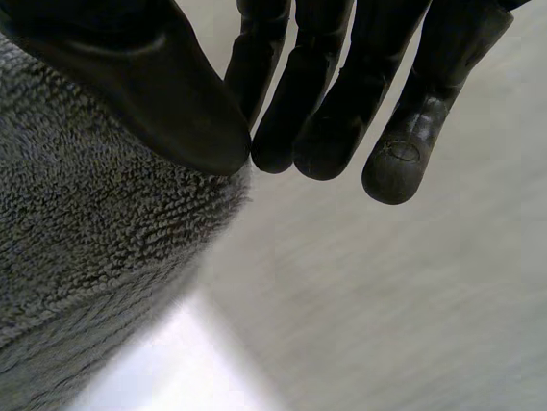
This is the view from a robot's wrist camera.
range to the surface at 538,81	535 mm
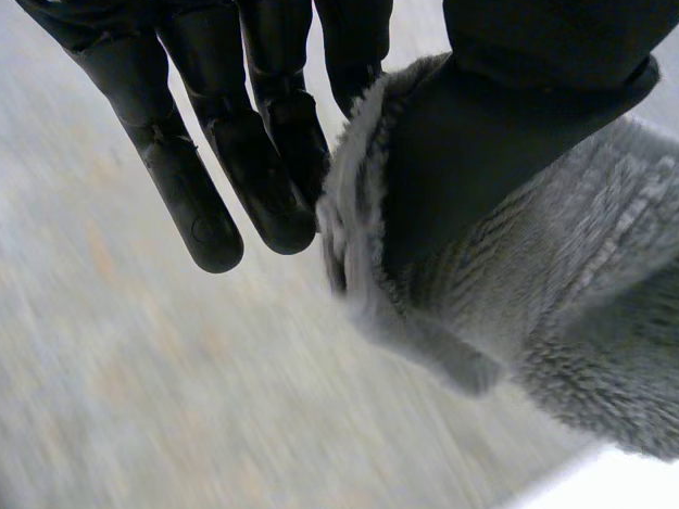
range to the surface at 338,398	621 mm
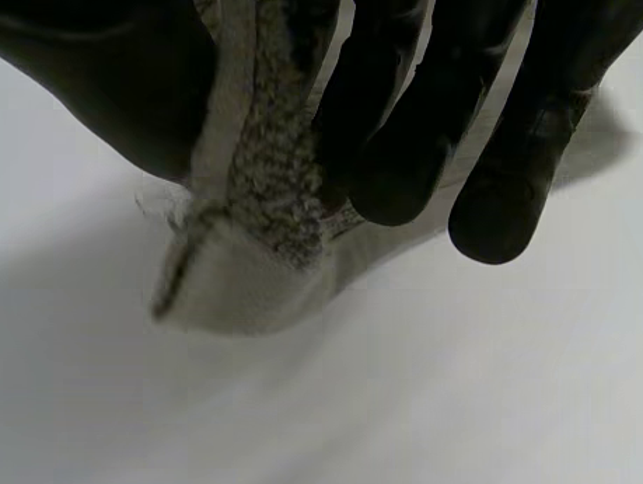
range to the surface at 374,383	260 mm
